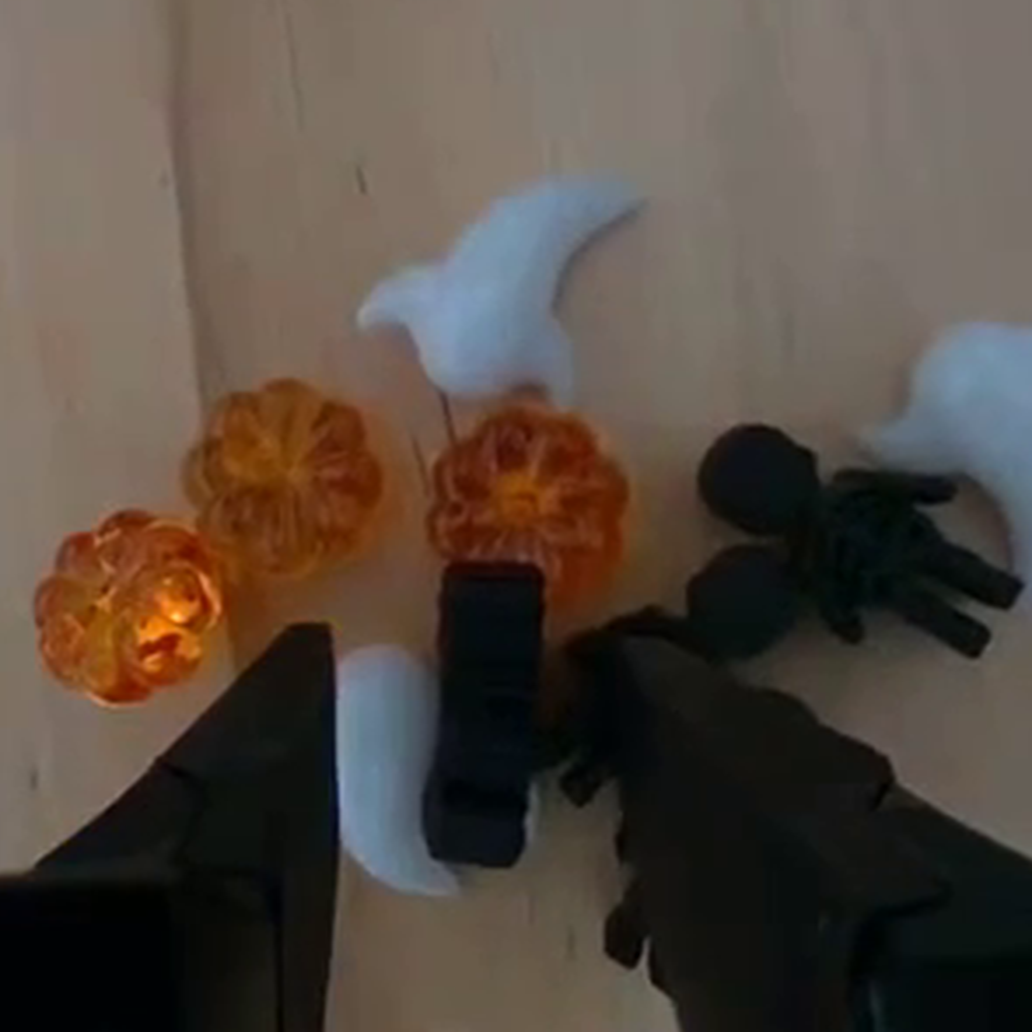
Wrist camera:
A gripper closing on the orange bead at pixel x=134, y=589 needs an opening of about 21 mm.
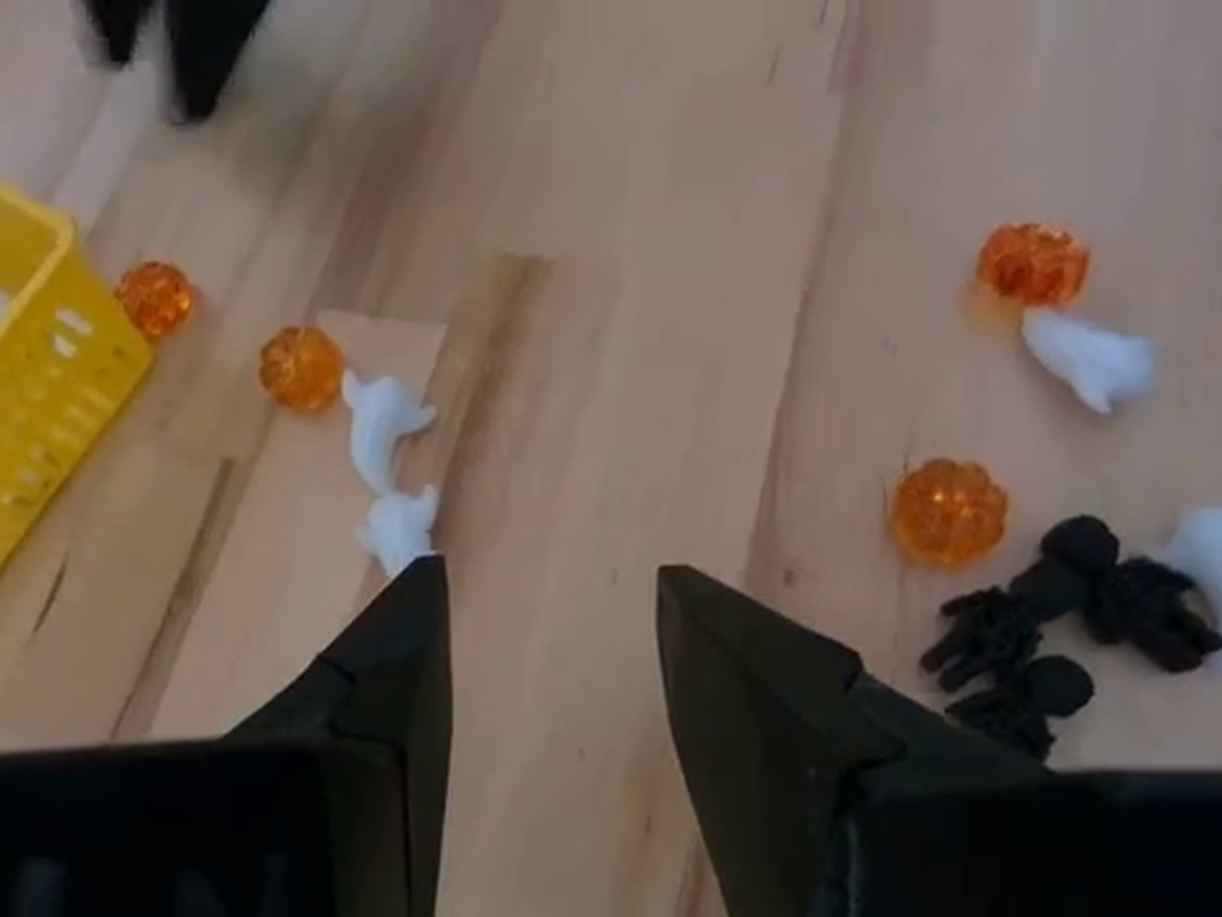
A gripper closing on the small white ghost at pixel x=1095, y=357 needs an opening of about 16 mm.
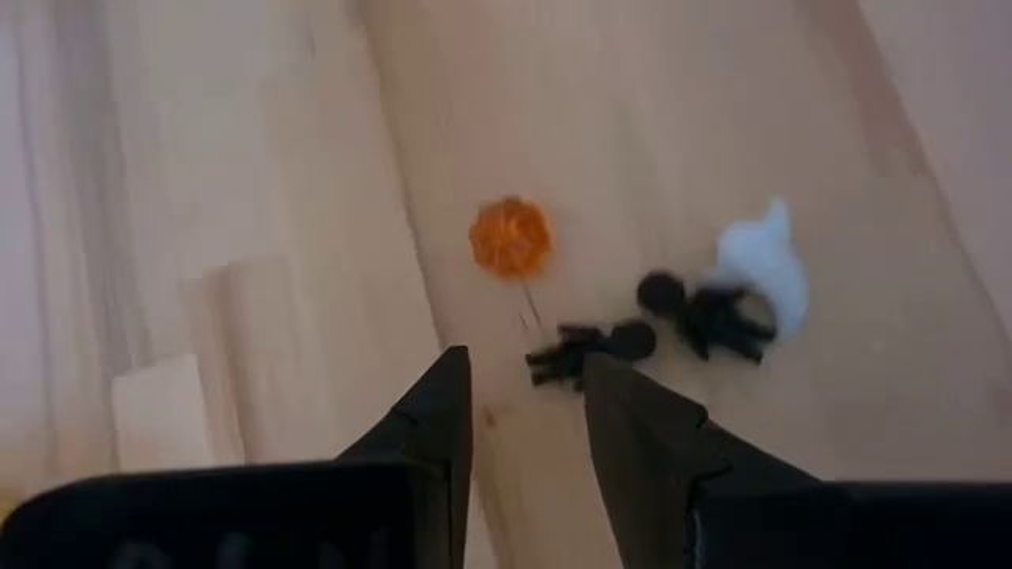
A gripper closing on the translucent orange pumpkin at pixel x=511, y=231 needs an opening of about 23 mm.
